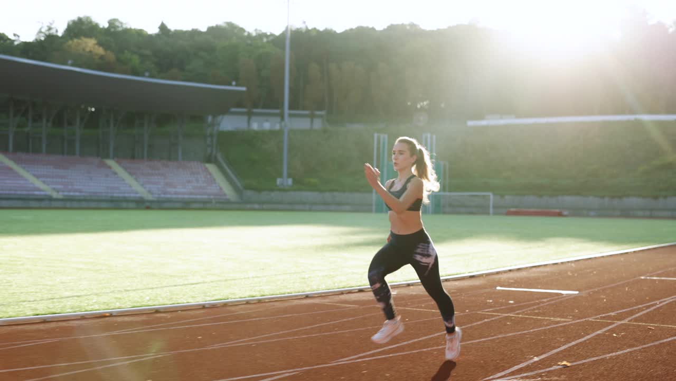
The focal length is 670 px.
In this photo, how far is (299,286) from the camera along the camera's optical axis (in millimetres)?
11133

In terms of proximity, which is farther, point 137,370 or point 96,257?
point 96,257

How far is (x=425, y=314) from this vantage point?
8.57 metres

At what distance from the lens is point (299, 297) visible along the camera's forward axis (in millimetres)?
9898

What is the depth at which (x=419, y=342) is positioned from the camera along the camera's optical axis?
6.96 meters

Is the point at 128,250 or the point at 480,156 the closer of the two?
the point at 128,250

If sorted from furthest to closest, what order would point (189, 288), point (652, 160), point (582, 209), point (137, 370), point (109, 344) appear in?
point (652, 160), point (582, 209), point (189, 288), point (109, 344), point (137, 370)

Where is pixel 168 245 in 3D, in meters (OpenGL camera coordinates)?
(-4.81, -1.56, -18.88)

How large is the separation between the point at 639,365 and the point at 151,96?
192ft

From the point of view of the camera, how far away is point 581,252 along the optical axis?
1806 cm

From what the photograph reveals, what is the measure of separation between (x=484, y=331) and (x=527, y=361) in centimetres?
141

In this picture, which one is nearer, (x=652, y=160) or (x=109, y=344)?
(x=109, y=344)

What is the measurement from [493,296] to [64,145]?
59.8m

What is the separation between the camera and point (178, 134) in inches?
2670

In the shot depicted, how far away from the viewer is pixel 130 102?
198 feet

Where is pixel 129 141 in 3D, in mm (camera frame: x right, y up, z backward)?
(-21709, 5077, -69188)

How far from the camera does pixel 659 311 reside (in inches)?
346

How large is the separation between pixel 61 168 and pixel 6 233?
114 feet

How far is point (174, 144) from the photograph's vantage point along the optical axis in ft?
230

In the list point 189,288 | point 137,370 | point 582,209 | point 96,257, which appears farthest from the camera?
point 582,209

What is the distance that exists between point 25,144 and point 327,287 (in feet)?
206

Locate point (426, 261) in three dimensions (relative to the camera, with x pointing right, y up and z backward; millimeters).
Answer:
(807, -643, -6070)

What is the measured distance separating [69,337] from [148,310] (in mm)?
1649
